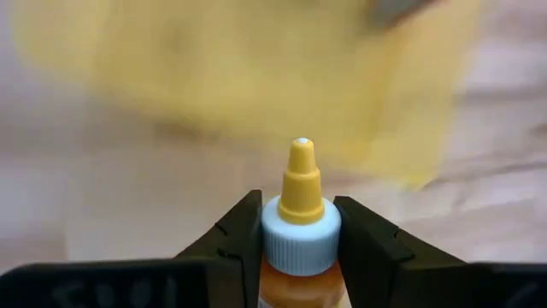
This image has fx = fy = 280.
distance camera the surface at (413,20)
approximately 10.4in
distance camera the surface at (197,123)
approximately 8.3in
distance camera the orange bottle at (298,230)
approximately 3.3in
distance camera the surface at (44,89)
approximately 7.1in
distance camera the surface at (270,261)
approximately 3.5in
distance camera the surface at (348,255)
approximately 3.5in
